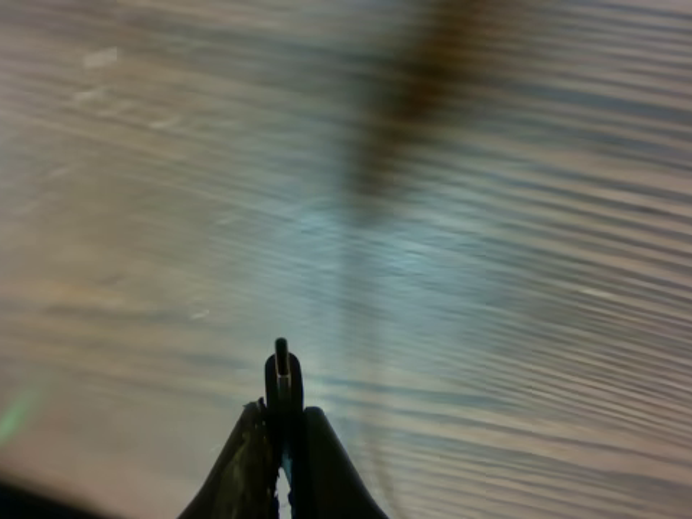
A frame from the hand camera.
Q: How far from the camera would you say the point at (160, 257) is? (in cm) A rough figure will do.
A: Approx. 14 centimetres.
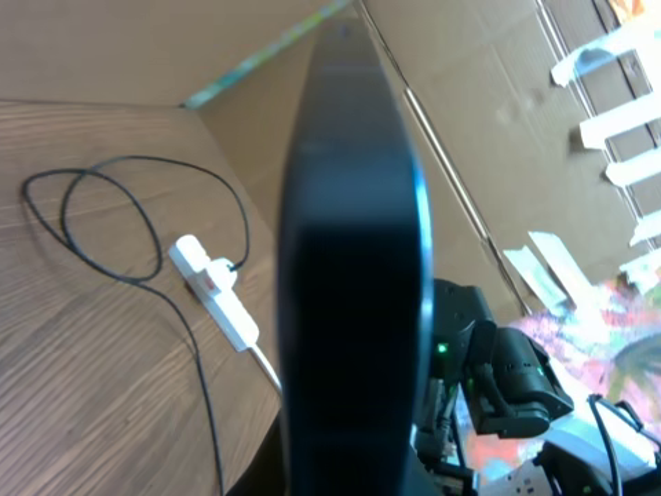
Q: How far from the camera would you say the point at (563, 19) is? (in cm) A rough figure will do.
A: Approx. 89 centimetres.
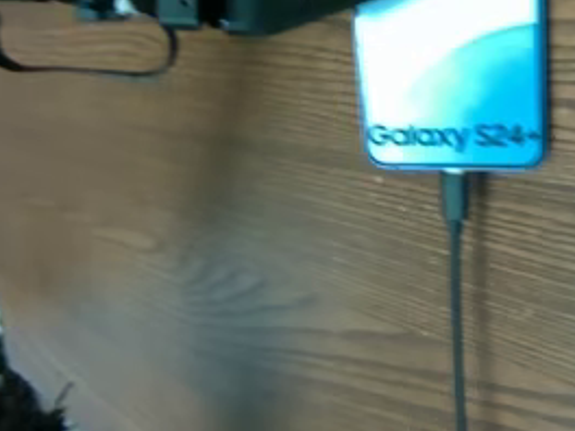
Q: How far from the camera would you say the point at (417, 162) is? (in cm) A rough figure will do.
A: Approx. 29 centimetres.
